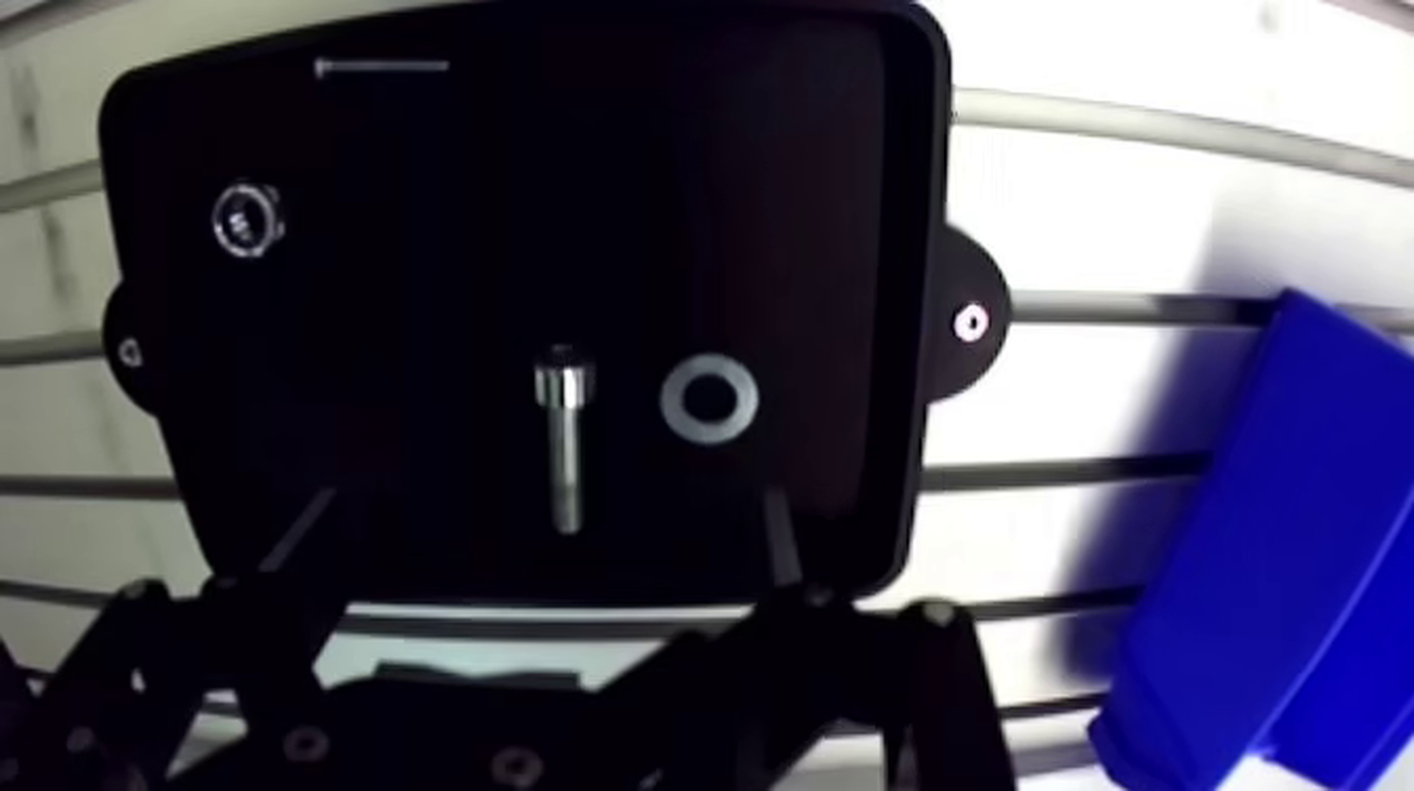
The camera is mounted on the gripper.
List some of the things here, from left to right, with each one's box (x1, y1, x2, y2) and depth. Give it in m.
black tray: [101, 0, 951, 604], 0.185 m
metal nut: [210, 181, 284, 259], 0.168 m
silver hex socket bolt: [534, 345, 593, 534], 0.183 m
metal washer: [661, 353, 760, 446], 0.198 m
blue plastic bin: [1090, 292, 1414, 791], 0.170 m

